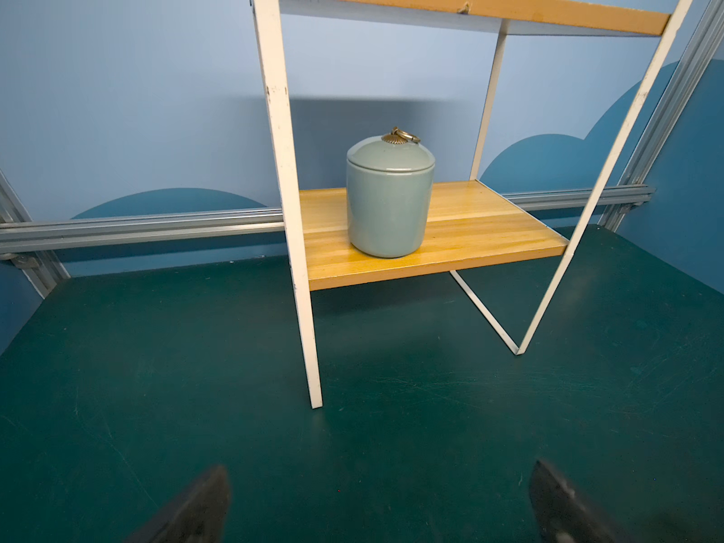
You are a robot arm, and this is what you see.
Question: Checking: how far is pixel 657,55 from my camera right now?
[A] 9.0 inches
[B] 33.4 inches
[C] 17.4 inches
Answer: A

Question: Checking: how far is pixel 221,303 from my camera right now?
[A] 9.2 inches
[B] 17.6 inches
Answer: B

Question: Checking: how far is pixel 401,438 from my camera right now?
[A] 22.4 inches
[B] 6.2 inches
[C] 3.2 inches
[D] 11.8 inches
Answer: D

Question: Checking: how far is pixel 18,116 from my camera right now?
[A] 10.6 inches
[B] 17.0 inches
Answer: B

